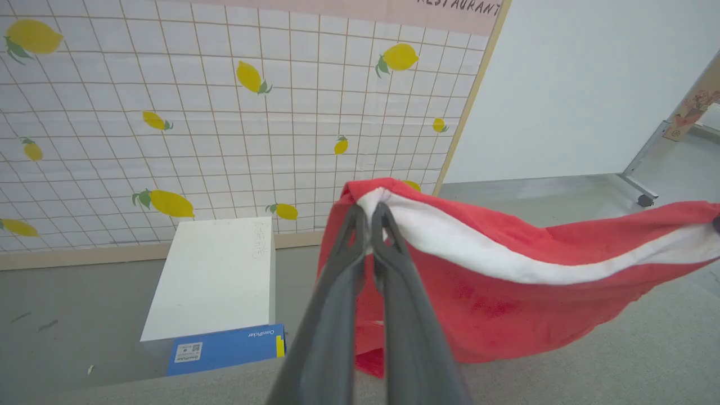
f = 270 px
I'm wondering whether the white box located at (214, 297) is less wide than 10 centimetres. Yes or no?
no
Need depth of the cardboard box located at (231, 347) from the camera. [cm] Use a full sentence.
Seen from the camera, the cardboard box located at (231, 347) lies at a depth of 46.6 centimetres.
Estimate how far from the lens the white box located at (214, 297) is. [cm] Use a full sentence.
The white box located at (214, 297) appears at a camera distance of 54.0 centimetres.
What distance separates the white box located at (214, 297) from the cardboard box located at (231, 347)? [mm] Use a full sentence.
The distance of the white box located at (214, 297) from the cardboard box located at (231, 347) is about 118 millimetres.
